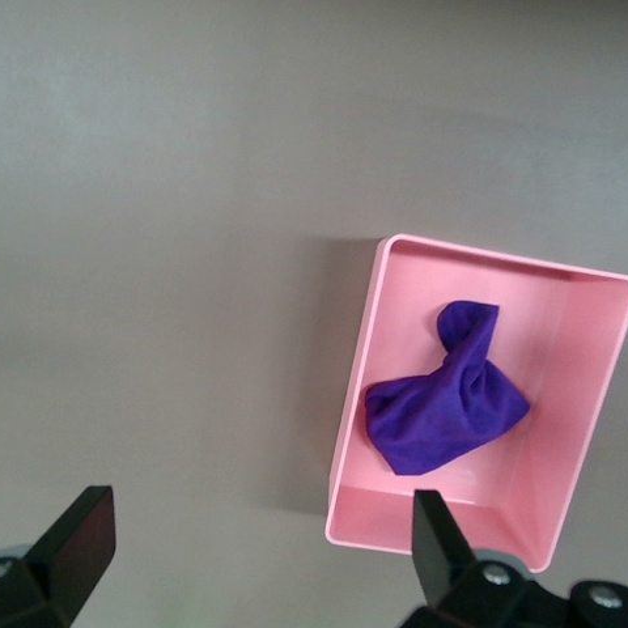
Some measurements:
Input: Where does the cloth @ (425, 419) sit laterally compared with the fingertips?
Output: right: 14.9 centimetres
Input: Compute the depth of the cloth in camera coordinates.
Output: 55.5 centimetres
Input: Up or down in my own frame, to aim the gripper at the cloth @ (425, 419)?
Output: down
